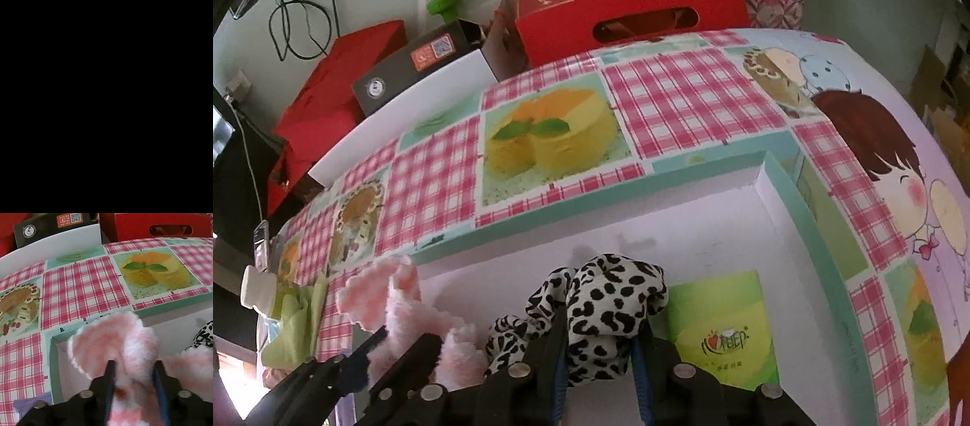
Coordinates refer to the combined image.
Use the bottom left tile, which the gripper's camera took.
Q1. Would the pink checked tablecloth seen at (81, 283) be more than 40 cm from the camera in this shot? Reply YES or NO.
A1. NO

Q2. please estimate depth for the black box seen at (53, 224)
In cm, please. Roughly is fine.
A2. Approximately 29 cm

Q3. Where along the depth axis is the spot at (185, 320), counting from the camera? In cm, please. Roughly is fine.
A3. Approximately 17 cm

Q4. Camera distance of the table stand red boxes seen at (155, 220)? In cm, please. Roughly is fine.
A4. Approximately 34 cm

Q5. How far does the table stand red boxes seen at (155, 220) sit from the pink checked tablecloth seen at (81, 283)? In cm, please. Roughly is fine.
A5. Approximately 29 cm

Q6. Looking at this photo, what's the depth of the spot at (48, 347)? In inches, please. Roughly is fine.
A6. Approximately 7 in

